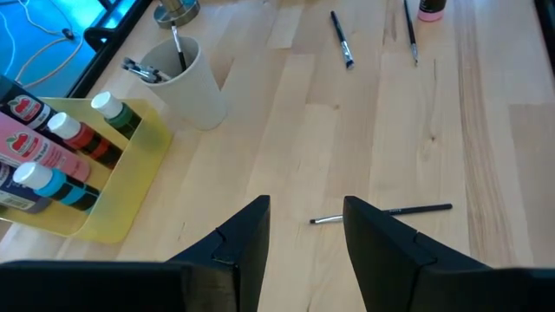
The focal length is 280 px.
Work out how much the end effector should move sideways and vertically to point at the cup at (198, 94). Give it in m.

0.111 metres to the left; 0.013 metres up

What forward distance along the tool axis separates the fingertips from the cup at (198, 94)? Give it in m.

0.253 metres

